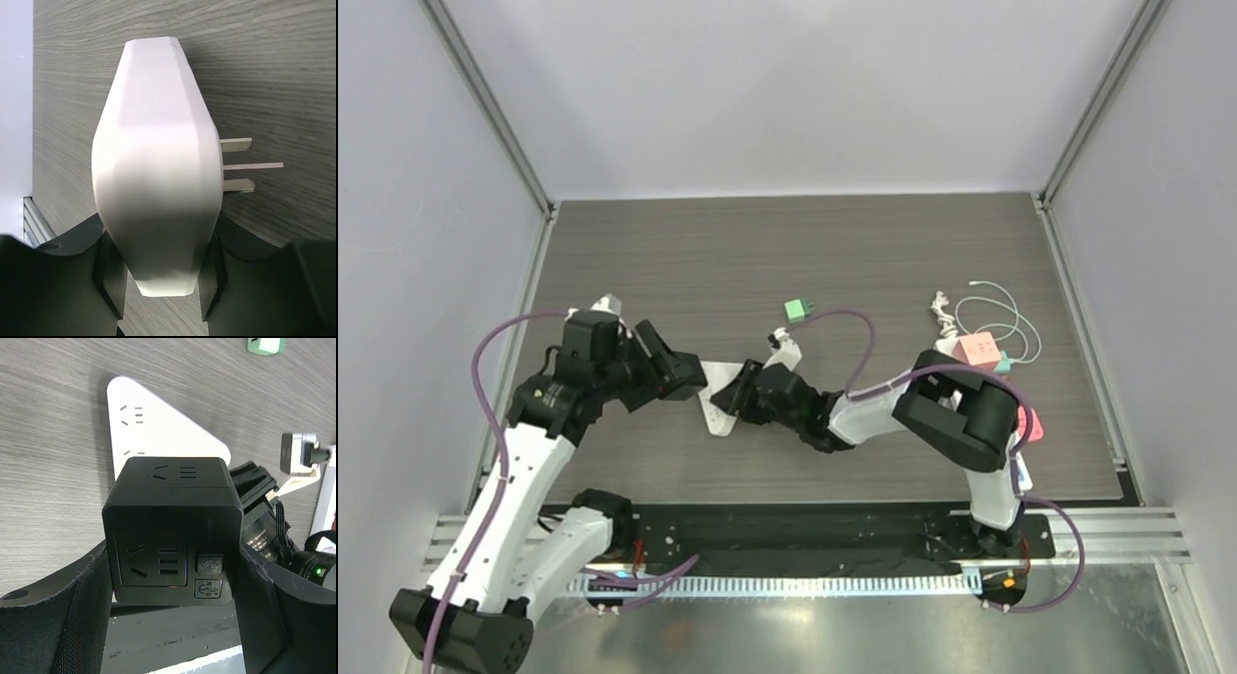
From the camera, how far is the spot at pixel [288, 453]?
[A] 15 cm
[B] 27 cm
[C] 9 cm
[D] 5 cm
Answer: [B]
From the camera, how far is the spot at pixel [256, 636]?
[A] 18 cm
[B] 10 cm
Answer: [B]
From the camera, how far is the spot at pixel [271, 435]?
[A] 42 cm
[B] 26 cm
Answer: [A]
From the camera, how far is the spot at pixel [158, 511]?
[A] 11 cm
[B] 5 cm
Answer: [A]
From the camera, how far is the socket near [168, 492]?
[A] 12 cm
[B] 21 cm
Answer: [A]
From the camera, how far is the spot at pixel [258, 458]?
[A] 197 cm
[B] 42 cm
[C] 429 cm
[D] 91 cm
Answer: [B]
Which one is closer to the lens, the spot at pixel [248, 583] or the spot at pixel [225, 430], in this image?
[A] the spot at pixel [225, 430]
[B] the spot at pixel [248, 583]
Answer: [B]
